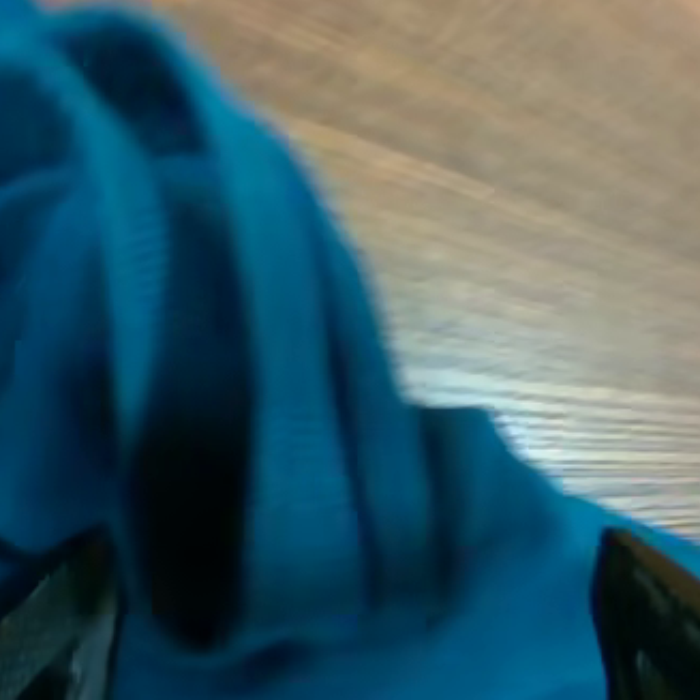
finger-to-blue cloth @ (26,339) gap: 5.2 cm
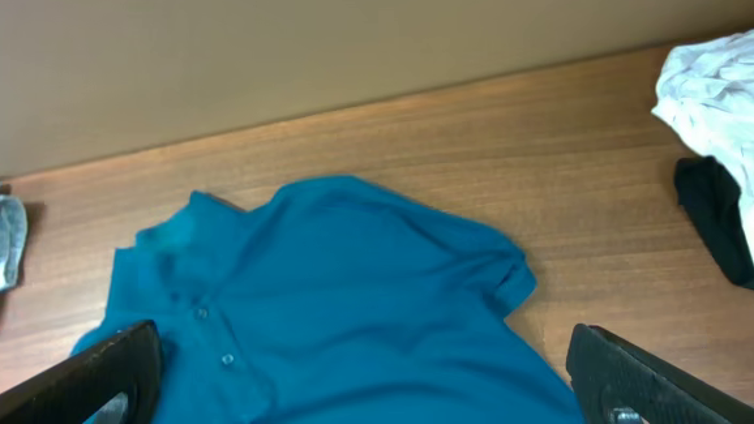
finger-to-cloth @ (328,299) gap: 36.6 cm
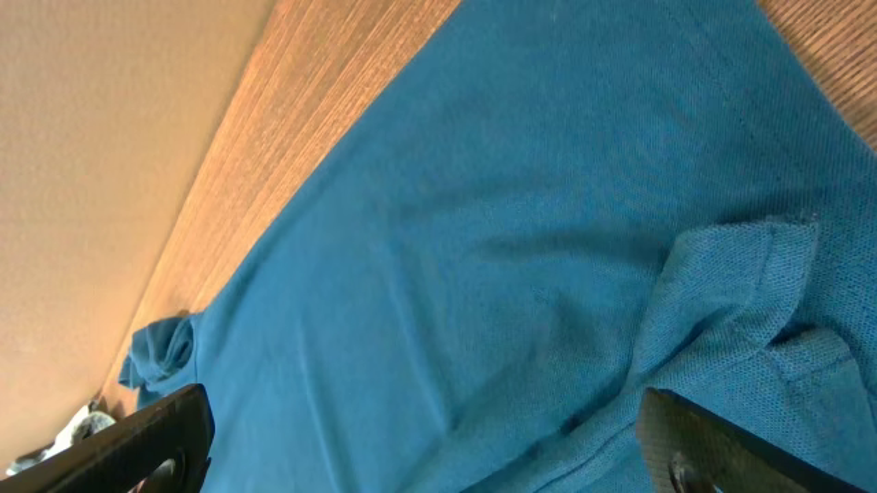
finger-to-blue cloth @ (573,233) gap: 13.2 cm
